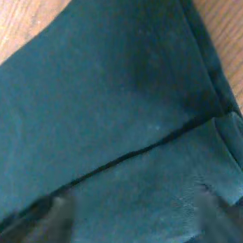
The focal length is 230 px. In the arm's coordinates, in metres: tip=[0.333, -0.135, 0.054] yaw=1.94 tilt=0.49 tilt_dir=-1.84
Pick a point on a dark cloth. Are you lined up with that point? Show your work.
Dark cloth: pixel (89, 113)
Going straight down, the gripper lands at: (173, 158)
Offset right in the picture: about -0.068 m
Offset up in the picture: about 0.026 m
Picture right, in the arm's axes = (cos(yaw), sin(yaw)) = (cos(1.94), sin(1.94)) = (-0.361, 0.933)
Picture up, in the arm's axes = (-sin(yaw), cos(yaw)) = (-0.933, -0.361)
Move = offset right * picture right + offset up * picture up = -0.068 * (-0.361, 0.933) + 0.026 * (-0.933, -0.361) = (0.000, -0.073) m
New position = tip + move = (0.333, -0.135) + (0.000, -0.073) = (0.333, -0.208) m
Length of the move = sqrt(0.000^2 + (-0.073)^2) = 0.073 m
Lined up (within 0.02 m)? 0.073 >= 0.02, so no
